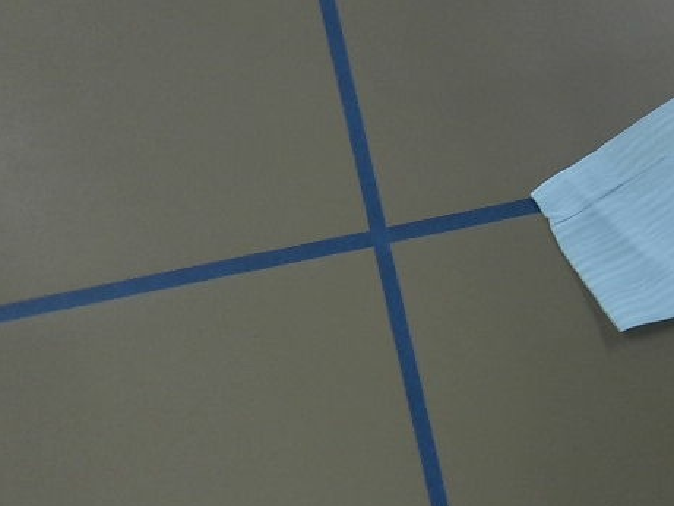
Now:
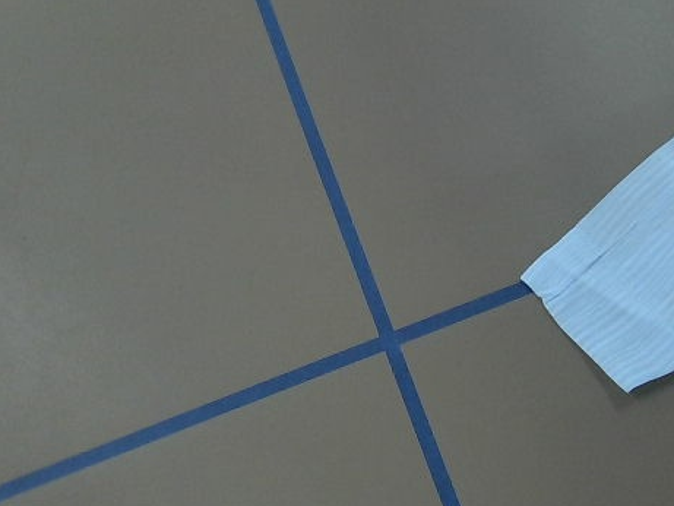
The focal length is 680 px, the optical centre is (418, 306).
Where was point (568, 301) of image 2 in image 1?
[576, 228]
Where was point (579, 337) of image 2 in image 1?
[582, 266]
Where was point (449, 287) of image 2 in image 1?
[453, 190]
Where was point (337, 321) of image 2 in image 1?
[326, 205]
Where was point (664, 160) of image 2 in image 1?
out of view
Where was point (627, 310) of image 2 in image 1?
[637, 247]
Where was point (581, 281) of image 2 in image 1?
[594, 208]
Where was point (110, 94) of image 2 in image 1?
out of view
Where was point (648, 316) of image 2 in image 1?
[657, 257]
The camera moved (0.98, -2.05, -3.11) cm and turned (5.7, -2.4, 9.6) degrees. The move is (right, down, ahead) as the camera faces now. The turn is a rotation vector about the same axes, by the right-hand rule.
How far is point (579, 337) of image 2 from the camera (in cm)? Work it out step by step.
In image 1: (582, 266)
Lens distortion: small
With the camera's turn undone = (582, 266) rotated by (-5.7, 2.4, -9.6) degrees = (608, 304)
Disparity in y = 304 - 337 = -33 px
Pixels from centre = 304 - 306 = -2 px
Depth = (focal length * move down - pixels from centre * move ahead) / disparity = (680 * (-2.05) - (-2) * (-3.11)) / (-33) = (-1394 - 6.22) / (-33) = -1400.22 / (-33) = 42.4 cm
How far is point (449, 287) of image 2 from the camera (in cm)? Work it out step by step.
In image 1: (453, 190)
Lens distortion: small
With the camera's turn undone = (453, 190) rotated by (-5.7, 2.4, -9.6) degrees = (467, 252)
Disparity in y = 252 - 287 = -35 px
Pixels from centre = 252 - 306 = -54 px
Depth = (focal length * move down - pixels from centre * move ahead) / disparity = (680 * (-2.05) - (-54) * (-3.11)) / (-35) = (-1394 - 167.94) / (-35) = -1561.94 / (-35) = 44.6 cm
